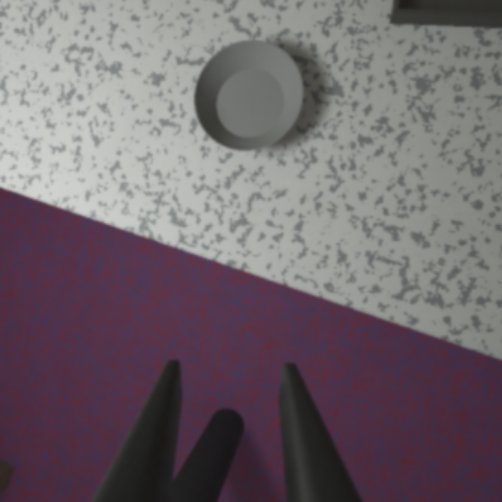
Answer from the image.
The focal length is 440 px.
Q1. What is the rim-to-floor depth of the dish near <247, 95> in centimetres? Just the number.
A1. 1.8

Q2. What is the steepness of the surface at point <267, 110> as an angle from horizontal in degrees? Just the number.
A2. 0

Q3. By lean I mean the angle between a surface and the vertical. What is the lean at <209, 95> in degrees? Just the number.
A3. 42

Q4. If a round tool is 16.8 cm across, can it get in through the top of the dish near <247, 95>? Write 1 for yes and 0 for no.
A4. 0

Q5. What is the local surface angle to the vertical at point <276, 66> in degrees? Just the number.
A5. 42

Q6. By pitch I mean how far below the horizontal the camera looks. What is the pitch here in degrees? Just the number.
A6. 82

